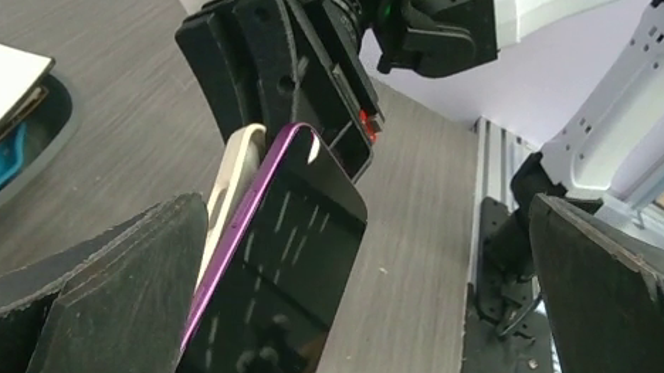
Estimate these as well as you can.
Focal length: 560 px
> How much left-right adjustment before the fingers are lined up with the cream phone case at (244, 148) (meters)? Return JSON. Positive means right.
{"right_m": -0.052}
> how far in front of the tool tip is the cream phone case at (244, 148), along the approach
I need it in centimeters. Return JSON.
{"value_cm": 6.4}
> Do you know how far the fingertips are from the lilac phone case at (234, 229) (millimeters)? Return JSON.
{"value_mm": 69}
